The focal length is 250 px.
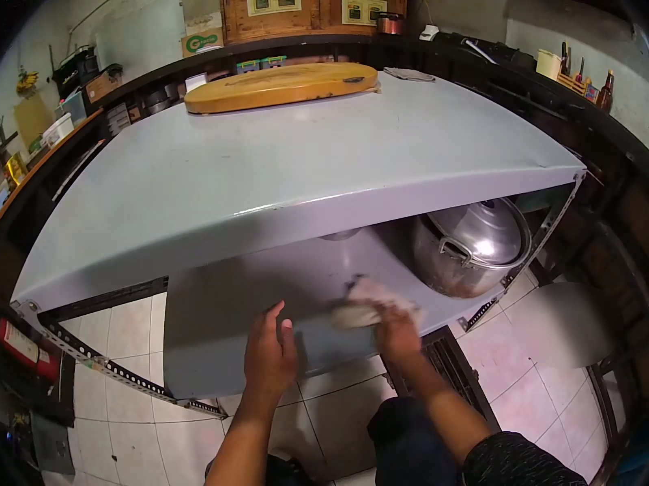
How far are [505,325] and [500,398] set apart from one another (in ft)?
1.019

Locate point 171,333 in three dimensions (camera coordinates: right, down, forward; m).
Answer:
(-0.403, 0.231, 0.533)

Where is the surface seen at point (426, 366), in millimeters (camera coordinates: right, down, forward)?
(194, 236, 406)

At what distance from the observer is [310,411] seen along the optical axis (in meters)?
0.649

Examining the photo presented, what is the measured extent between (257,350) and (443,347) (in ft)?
2.399

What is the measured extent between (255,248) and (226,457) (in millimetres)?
306

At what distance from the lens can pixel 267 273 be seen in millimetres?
638

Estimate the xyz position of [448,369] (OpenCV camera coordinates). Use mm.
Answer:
(445, 454, 730)

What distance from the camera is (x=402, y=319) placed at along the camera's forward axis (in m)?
0.504

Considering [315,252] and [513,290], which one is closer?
[315,252]

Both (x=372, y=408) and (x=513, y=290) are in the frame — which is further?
(x=513, y=290)

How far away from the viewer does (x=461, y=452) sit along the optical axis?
0.244m

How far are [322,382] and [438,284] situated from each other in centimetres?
48.0

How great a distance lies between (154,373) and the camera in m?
0.707

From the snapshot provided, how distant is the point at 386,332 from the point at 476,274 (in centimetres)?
24.9

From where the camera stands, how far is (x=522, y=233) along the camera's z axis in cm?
46.0

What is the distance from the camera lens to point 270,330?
1.108 feet

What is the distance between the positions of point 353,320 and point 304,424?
42.4 centimetres

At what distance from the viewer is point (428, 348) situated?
2.570ft

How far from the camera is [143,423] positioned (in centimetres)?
54.7
